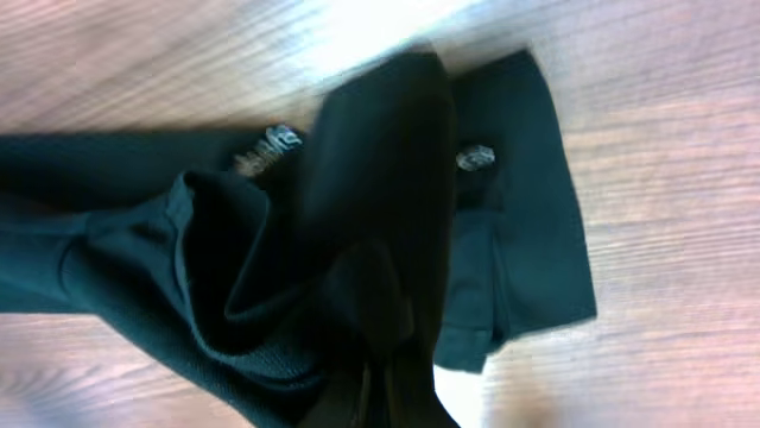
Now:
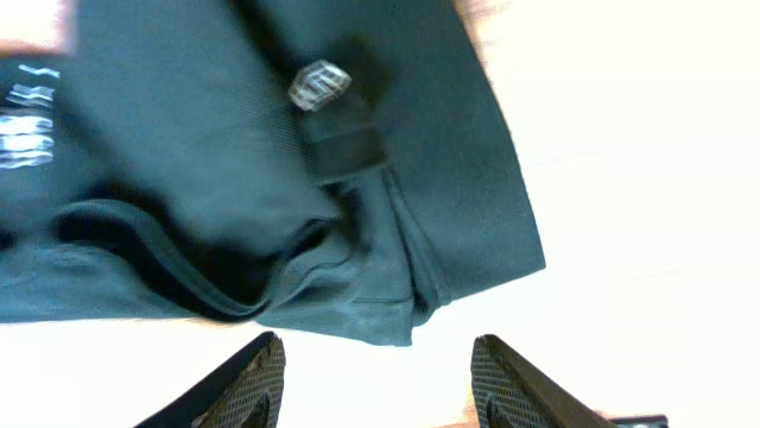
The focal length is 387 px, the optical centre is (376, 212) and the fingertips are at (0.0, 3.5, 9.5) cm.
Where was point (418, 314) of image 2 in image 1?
[493, 342]
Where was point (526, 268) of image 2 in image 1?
[576, 317]
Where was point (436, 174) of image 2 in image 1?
[524, 233]
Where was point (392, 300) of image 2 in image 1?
[478, 327]
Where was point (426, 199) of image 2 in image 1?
[515, 251]
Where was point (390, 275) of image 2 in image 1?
[479, 306]
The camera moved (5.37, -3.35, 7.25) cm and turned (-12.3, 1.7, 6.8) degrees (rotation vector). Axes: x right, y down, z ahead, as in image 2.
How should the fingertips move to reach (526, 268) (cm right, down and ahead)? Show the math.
In image 1: (576, 317)
Lens distortion: small
Without the rotation = (576, 317) rotated by (12.3, -1.7, -6.8) degrees = (562, 208)
Parallax in y = 208 − 268 = -60 px
Pixels from centre = 208 − 212 = -4 px
Depth = (focal length × move down − pixels from centre × move ahead) ÷ parallax = (387 × (-3.35) − (-4) × 7.25) ÷ (-60) = (-1296.45 − (-29)) ÷ (-60) = -1267.45 ÷ (-60) = 21.1 cm
Right of the camera = (x − centre x) × depth ÷ focal length = (526 − 376) × 21.1 ÷ 387 = 8.2 cm
Down from the camera = (y − centre y) × depth ÷ focal length = (268 − 212) × 21.1 ÷ 387 = 3.1 cm
From the fingertips = (right, down, depth) − fingertips = (8.2, 3.1, 21.1) − (0.0, 3.5, 9.5) = (8.2, -0.4, 11.6) cm
Would closing now pinch that exact spot? no
